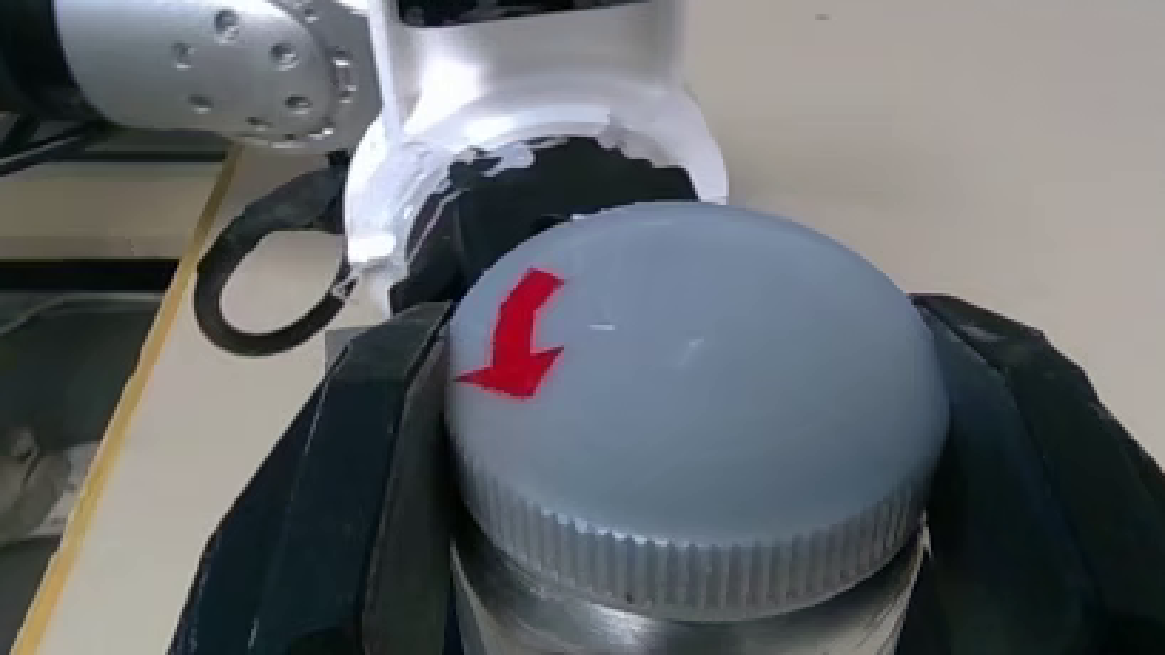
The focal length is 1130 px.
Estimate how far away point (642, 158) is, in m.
0.186
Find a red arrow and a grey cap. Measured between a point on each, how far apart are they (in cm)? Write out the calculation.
Red arrow: at (516, 365), depth ≈ 10.4 cm
Grey cap: at (696, 408), depth ≈ 9.7 cm
Gap across the image ≈ 1.6 cm
Depth gap = 10.4 − 9.7 = 0.7 cm
Distance = √(gap across the image² + depth gap²) = √(1.6² + 0.7²) = 1.7 cm
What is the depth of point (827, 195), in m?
0.367
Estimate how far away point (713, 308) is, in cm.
10.6
